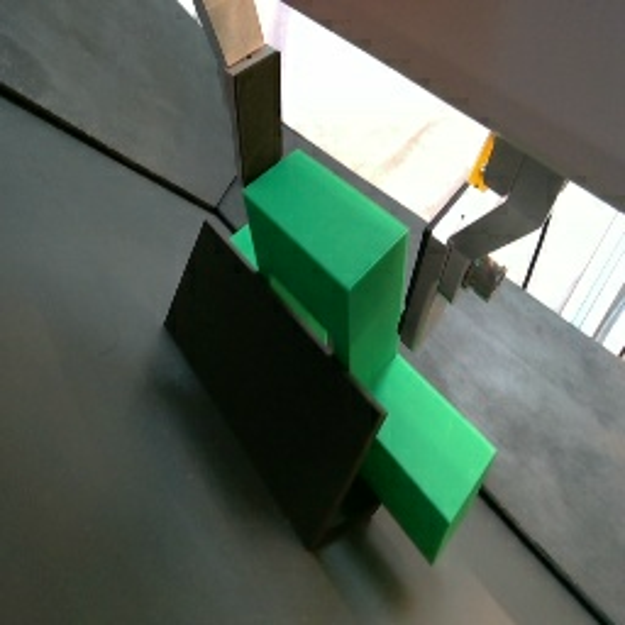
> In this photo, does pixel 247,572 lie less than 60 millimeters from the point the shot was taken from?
No
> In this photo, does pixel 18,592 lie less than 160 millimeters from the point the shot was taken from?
Yes
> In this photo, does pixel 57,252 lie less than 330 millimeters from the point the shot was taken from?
Yes
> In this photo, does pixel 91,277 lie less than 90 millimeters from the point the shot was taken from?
No
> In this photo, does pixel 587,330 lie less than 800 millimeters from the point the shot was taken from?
Yes
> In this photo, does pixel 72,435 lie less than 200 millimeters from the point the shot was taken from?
Yes
